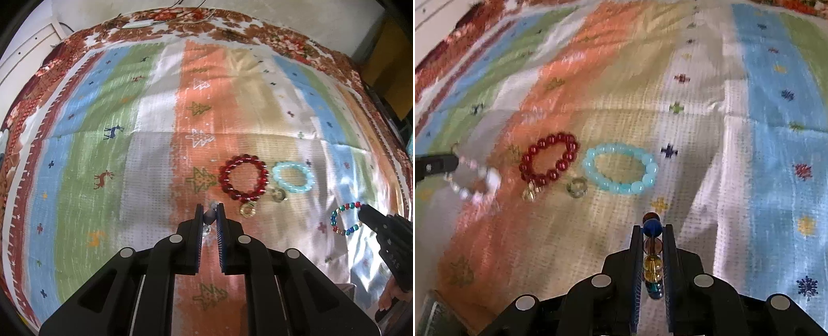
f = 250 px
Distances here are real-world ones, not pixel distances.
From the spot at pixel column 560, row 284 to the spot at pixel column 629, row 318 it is 14.5 cm.
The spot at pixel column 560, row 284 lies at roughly 18.8 cm from the camera.
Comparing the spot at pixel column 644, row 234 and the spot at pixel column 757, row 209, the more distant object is the spot at pixel column 757, row 209.
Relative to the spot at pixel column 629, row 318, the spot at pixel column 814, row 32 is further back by 27.9 cm.
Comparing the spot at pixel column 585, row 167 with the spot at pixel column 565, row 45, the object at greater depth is the spot at pixel column 565, row 45.
